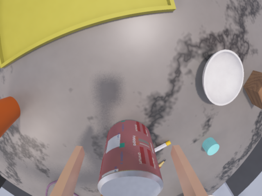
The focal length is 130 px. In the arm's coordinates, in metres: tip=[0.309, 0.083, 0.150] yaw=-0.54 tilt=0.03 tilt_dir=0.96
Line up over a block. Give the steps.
Block: pixel (254, 89)
Spot straight below the gripper: (127, 112)
Gap right in the picture ≈ 0.235 m
Gap up in the picture ≈ 0.052 m
Picture right, in the arm's axes = (cos(yaw), sin(yaw)) = (cos(-0.54), sin(-0.54)) = (0.858, -0.514)
Picture up, in the arm's axes = (-sin(yaw), cos(yaw)) = (0.514, 0.858)
Move = gap right × picture right + gap up × picture up = 0.235 × (0.858, -0.514) + 0.052 × (0.514, 0.858) = (0.228, -0.076) m
Target = tip + move = (0.309, 0.083) + (0.228, -0.076) = (0.537, 0.007) m
Distance to move = √(0.228² + (-0.076)²) = 0.240 m
Lined up before moving (within 0.02 m)? 0.240 ≥ 0.02, so no
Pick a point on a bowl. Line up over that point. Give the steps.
Bowl: pixel (223, 77)
Spot straight below the gripper: (127, 112)
Gap right in the picture ≈ 0.164 m
Gap up in the picture ≈ 0.063 m
Picture right, in the arm's axes = (cos(yaw), sin(yaw)) = (cos(-0.54), sin(-0.54)) = (0.858, -0.514)
Picture up, in the arm's axes = (-sin(yaw), cos(yaw)) = (0.514, 0.858)
Move = gap right × picture right + gap up × picture up = 0.164 × (0.858, -0.514) + 0.063 × (0.514, 0.858) = (0.173, -0.030) m
Target = tip + move = (0.309, 0.083) + (0.173, -0.030) = (0.482, 0.053) m
Distance to move = √(0.173² + (-0.030)²) = 0.176 m
Lined up before moving (within 0.02 m)? 0.176 ≥ 0.02, so no
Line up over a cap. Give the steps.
Cap: pixel (210, 146)
Spot straight below the gripper: (127, 112)
Gap right in the picture ≈ 0.160 m
Gap up in the picture ≈ -0.067 m
Picture right, in the arm's axes = (cos(yaw), sin(yaw)) = (cos(-0.54), sin(-0.54)) = (0.858, -0.514)
Picture up, in the arm's axes = (-sin(yaw), cos(yaw)) = (0.514, 0.858)
Move = gap right × picture right + gap up × picture up = 0.160 × (0.858, -0.514) + (-0.067) × (0.514, 0.858) = (0.103, -0.140) m
Target = tip + move = (0.309, 0.083) + (0.103, -0.140) = (0.412, -0.057) m
Distance to move = √(0.103² + (-0.140)²) = 0.174 m
Lined up before moving (within 0.02 m)? 0.174 ≥ 0.02, so no
